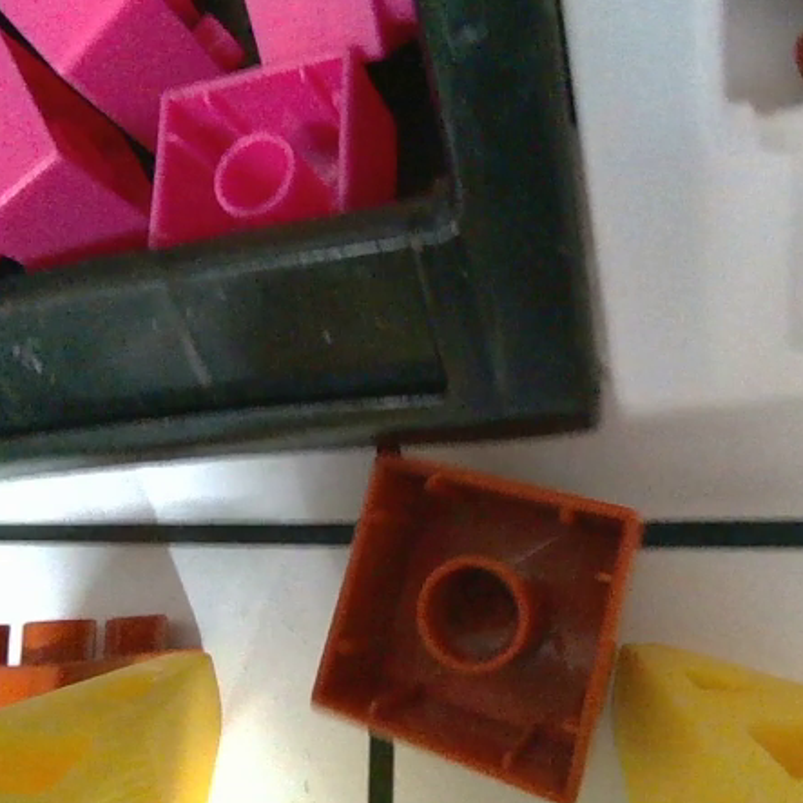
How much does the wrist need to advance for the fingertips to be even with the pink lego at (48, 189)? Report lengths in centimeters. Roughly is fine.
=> The pink lego at (48, 189): 5 cm.
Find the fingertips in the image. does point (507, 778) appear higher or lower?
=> Point (507, 778) is lower in the image.
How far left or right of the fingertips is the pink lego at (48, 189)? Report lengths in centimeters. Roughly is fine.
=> It's 6 cm to the left.
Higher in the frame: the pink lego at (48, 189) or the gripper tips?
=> In the frame, the pink lego at (48, 189) appears higher than the gripper tips.
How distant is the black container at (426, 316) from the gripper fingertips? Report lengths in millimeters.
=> My estimate: 50 mm.
